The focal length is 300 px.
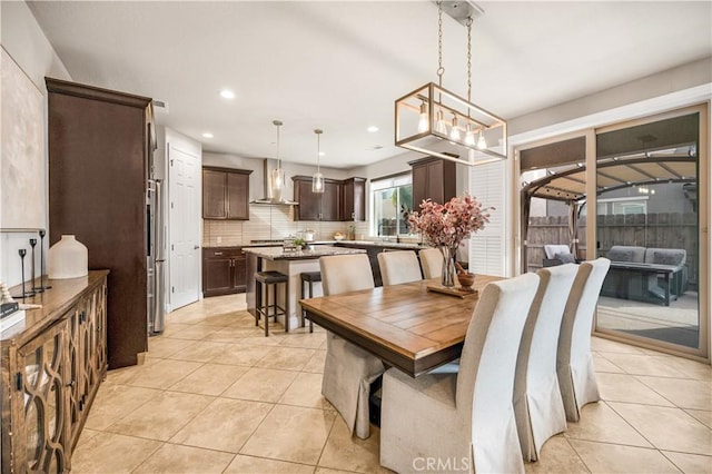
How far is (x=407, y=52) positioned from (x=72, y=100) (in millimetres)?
2720

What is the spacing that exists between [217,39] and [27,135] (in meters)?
1.45

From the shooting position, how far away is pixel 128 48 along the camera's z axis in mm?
2518

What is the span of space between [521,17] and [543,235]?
278 centimetres

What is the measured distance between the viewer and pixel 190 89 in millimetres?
3246

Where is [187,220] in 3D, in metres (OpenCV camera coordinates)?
(-2.69, -0.26, 4.84)

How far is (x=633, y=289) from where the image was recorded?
3.39m

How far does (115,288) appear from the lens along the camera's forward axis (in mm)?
2576

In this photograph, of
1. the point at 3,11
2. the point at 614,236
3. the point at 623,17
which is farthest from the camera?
the point at 614,236

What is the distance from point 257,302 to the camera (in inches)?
156

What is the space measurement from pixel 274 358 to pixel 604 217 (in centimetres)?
388

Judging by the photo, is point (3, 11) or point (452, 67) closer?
point (3, 11)

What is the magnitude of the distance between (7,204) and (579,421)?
369 centimetres

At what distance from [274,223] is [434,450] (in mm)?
5863

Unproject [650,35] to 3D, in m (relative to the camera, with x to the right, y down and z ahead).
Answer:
(2.26, -1.55, 2.33)

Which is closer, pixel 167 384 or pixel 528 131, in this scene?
pixel 167 384

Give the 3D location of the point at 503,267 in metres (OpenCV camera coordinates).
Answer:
(1.98, 0.41, 4.07)

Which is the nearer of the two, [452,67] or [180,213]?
[452,67]

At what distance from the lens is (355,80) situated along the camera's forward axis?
3.05 metres

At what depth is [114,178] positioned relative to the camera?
2.53 m

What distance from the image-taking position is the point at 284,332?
362 cm

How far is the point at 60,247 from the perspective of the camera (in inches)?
84.4

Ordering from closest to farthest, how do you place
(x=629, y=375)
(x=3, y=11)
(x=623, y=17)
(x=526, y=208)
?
(x=3, y=11), (x=623, y=17), (x=629, y=375), (x=526, y=208)
